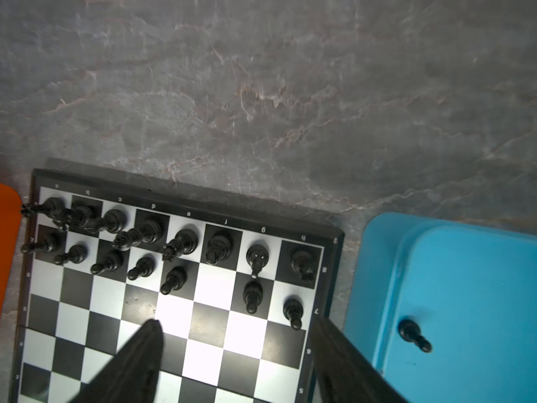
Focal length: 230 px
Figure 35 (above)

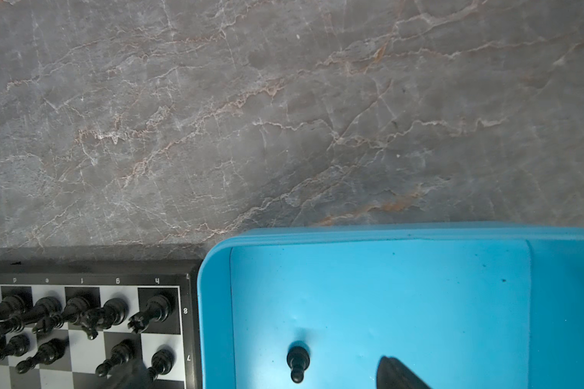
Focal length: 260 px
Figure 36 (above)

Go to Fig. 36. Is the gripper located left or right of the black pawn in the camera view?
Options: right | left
right
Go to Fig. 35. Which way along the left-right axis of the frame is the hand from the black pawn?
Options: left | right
right
